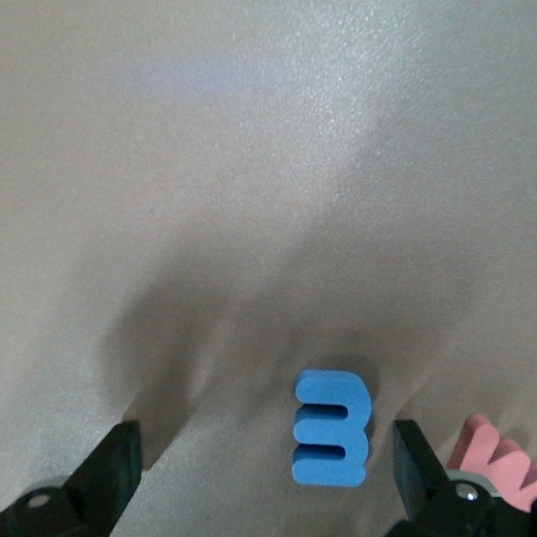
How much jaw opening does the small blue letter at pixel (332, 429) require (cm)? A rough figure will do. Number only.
2
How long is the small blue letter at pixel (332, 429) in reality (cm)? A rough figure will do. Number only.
4
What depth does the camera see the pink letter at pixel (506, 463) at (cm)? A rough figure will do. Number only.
14
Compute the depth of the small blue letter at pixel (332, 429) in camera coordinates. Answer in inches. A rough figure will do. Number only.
5
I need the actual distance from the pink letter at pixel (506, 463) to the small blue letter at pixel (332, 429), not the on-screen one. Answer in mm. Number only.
57
